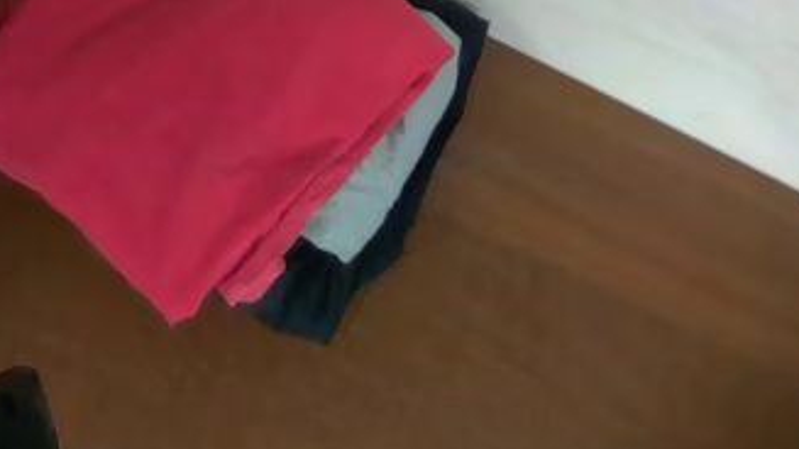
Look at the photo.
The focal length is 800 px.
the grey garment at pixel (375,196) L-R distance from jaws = 0.042 metres to the left.
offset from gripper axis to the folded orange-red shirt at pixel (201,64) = 0.137 metres to the left; 0.094 metres down.
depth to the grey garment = 0.480 metres.
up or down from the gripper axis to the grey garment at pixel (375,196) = Down.
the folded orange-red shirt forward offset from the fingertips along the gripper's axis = 0.347 metres.
